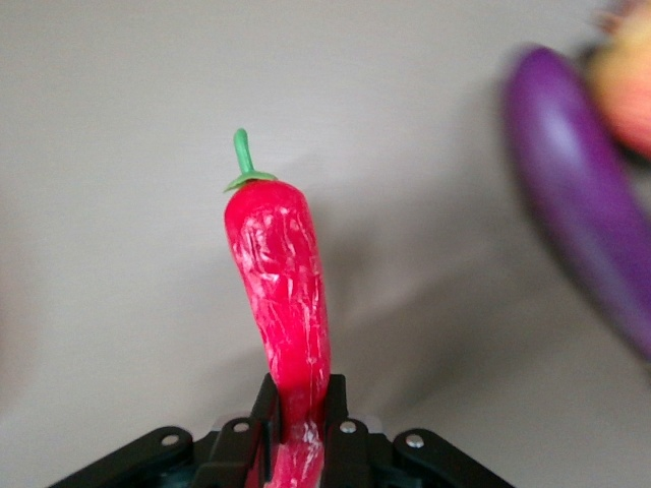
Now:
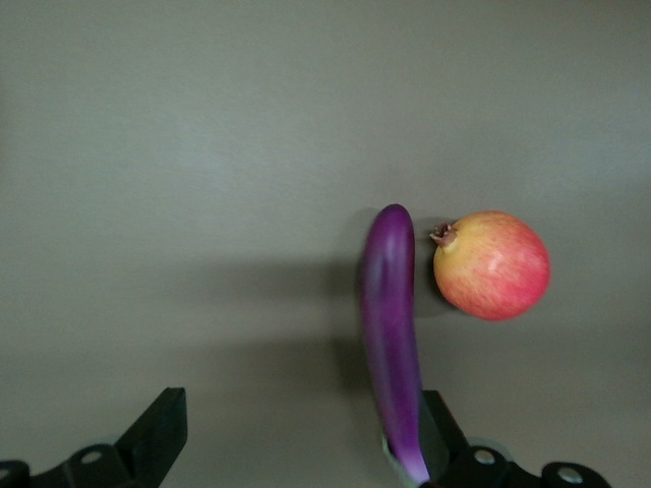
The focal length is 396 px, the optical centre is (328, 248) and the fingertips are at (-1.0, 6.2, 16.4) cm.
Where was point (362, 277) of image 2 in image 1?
[522, 170]
